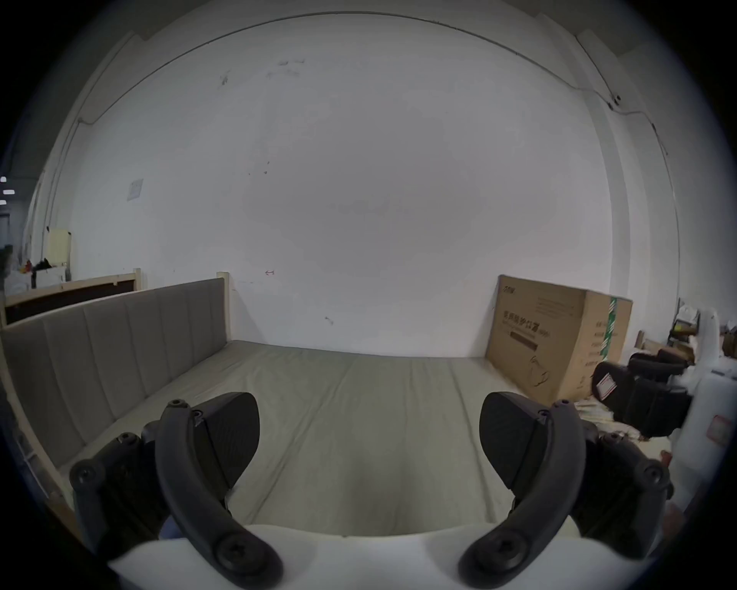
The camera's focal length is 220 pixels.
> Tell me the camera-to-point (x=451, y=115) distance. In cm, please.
About 93.7 cm.
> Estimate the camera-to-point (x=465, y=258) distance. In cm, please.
About 108.4 cm from the camera.
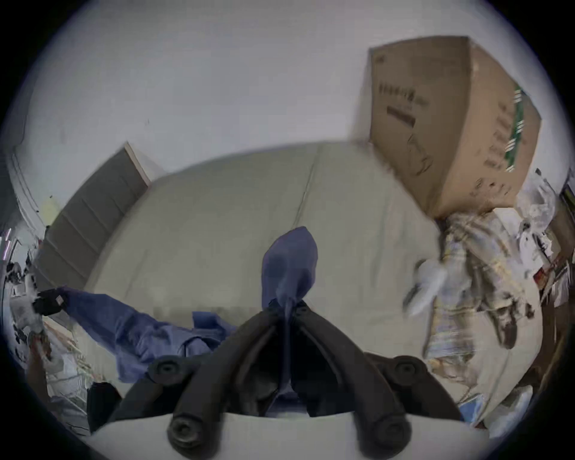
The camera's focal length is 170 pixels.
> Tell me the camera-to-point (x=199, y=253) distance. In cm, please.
About 42.3 cm.
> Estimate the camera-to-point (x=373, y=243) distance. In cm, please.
About 35.9 cm from the camera.
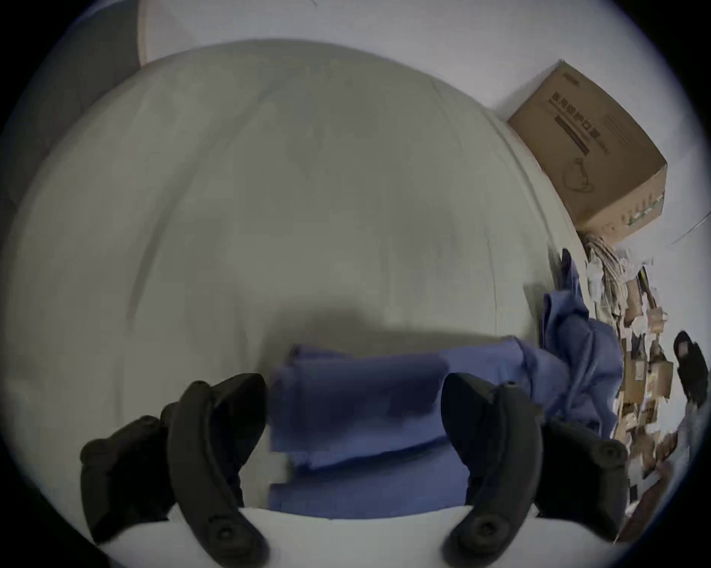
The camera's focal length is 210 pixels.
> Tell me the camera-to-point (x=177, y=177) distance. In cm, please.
About 10.1 cm.
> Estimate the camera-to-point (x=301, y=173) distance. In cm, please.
About 13.2 cm from the camera.
